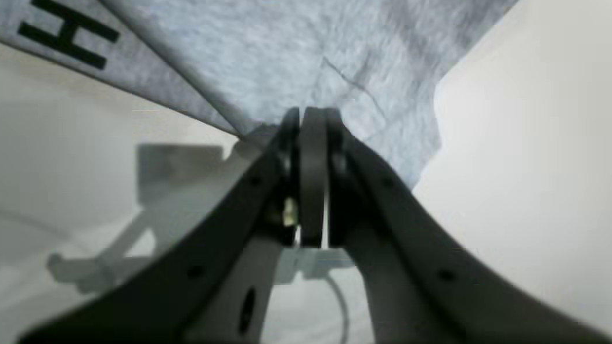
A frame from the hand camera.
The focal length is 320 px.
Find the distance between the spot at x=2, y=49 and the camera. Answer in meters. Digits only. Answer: 0.15
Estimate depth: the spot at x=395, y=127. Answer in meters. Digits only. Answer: 0.20
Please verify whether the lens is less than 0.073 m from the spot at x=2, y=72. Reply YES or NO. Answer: NO
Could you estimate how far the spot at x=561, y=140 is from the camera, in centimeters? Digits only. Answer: 23
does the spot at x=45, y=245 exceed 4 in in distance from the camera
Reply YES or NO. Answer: YES
